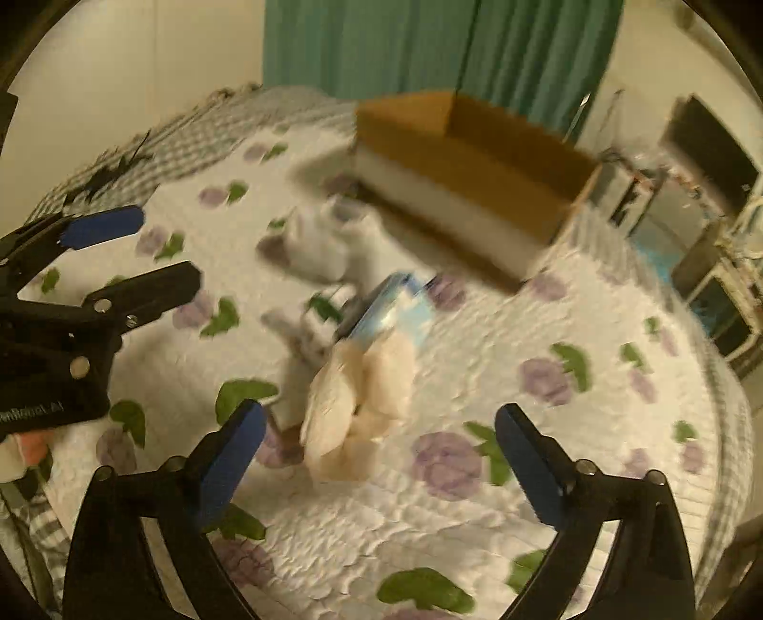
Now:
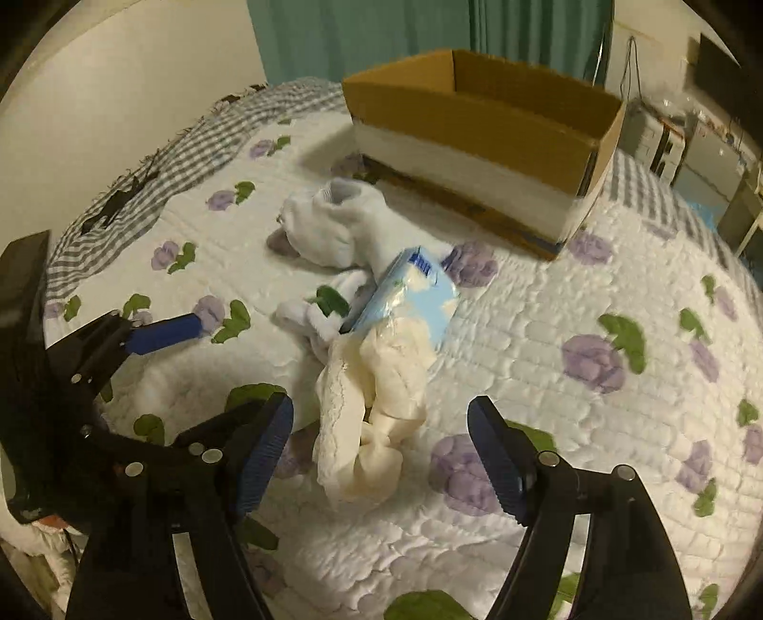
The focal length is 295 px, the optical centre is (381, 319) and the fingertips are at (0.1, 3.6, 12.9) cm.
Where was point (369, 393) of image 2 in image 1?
[361, 392]
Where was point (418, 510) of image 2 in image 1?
[401, 496]
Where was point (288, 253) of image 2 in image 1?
[280, 259]
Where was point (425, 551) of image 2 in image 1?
[406, 536]
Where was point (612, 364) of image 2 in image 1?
[561, 383]
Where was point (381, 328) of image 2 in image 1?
[383, 338]
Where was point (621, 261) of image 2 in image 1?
[574, 300]
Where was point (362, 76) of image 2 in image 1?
[376, 106]
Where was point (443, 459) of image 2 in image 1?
[422, 452]
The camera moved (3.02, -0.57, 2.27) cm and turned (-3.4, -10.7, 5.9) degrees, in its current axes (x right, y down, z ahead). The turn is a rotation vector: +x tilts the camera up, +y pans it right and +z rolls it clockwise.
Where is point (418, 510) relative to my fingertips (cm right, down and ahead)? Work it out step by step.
Match in image 1: (401, 496)
Lens distortion: large, but it has little effect on this depth
With the camera's turn undone = (401, 496) rotated by (3.4, 10.7, -5.9) degrees = (474, 473)
Shift in x = 474 − 418 = 56 px
Pixels from centre = 474 − 381 = 93 px
Depth = (focal length × move right − pixels from centre × move ahead) ÷ shift = (295 × 3.02 − 93 × 2.27) ÷ 56 = (890.9 − 211.11) ÷ 56 = 679.79 ÷ 56 = 12.1 cm
Right of the camera ≈ 1.8 cm
Down from the camera ≈ 9.3 cm
From the fingertips = (right, down, depth) − fingertips = (1.8, 9.3, 12.1) − (0.1, 3.6, 12.9) = (1.7, 5.7, -0.8) cm
Between the fingers? no
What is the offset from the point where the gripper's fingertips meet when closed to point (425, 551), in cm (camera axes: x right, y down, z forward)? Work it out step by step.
Match in image 1: (406, 536)
Lens distortion: large, but it has little effect on this depth
With the camera's turn undone = (406, 536) rotated by (3.4, 10.7, -5.9) degrees = (482, 512)
Shift in x = 482 − 425 = 57 px
Pixels from centre = 482 − 381 = 101 px
Depth = (focal length × move right − pixels from centre × move ahead) ÷ shift = (295 × 3.02 − 101 × 2.27) ÷ 57 = (890.9 − 229.27) ÷ 57 = 661.63 ÷ 57 = 11.6 cm
Right of the camera ≈ 2.3 cm
Down from the camera ≈ 12.1 cm
From the fingertips = (right, down, depth) − fingertips = (2.3, 12.1, 11.6) − (0.1, 3.6, 12.9) = (2.2, 8.5, -1.3) cm
Between the fingers? no
